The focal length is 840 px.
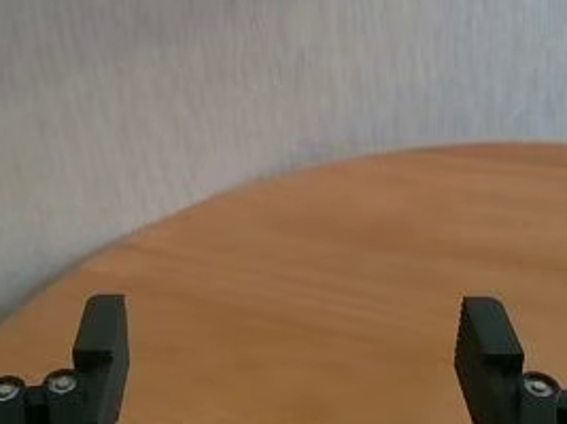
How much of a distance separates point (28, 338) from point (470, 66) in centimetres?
40.7

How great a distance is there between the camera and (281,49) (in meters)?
0.573

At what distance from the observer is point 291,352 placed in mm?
442

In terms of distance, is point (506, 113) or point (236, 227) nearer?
point (236, 227)

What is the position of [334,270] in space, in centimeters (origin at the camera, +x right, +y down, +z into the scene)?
(2.9, 3.3, 49.6)

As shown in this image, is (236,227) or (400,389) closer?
(400,389)

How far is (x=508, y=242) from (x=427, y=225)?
0.050 meters

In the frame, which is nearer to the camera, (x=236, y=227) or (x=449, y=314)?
(x=449, y=314)

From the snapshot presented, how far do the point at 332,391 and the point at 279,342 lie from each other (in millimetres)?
47

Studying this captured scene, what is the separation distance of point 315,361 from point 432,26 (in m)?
0.318

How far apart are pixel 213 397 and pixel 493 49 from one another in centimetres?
40.6

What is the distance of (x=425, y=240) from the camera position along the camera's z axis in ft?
1.667

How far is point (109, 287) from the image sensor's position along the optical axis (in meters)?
0.511

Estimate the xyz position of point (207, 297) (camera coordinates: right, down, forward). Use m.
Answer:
(-0.045, 0.049, 0.490)

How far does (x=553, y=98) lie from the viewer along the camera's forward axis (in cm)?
75.4

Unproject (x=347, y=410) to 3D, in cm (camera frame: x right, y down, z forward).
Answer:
(2.9, 9.1, 40.3)

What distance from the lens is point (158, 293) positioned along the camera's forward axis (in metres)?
0.501

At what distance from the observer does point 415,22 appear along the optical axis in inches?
24.81

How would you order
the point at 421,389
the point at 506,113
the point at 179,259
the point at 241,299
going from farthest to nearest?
the point at 506,113 > the point at 179,259 > the point at 241,299 > the point at 421,389

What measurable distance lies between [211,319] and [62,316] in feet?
0.299

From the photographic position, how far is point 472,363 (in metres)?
0.166

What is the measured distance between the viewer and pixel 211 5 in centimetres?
52.9

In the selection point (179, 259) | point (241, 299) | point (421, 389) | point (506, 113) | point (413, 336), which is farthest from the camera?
point (506, 113)
